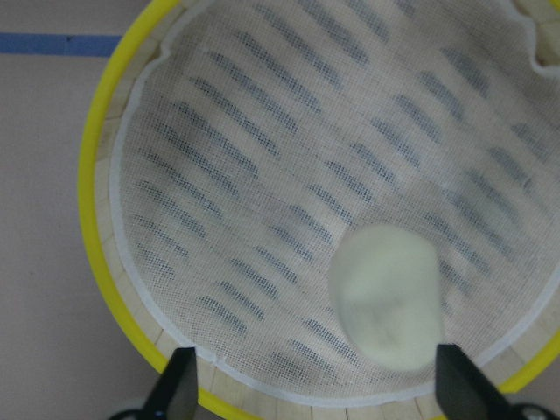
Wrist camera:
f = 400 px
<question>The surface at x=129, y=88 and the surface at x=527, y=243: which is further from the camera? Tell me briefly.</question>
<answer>That's the surface at x=527, y=243.</answer>
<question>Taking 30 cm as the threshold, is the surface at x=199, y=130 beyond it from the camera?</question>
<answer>no</answer>
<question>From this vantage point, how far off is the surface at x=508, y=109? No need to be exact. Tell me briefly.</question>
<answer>18 cm or so.</answer>
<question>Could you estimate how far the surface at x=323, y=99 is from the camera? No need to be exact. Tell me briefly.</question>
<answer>Roughly 19 cm from the viewpoint.</answer>
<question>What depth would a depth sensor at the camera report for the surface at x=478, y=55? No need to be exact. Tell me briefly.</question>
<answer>It's about 17 cm away.</answer>
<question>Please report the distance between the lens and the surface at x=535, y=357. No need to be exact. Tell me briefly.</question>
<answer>It's 20 cm away.</answer>
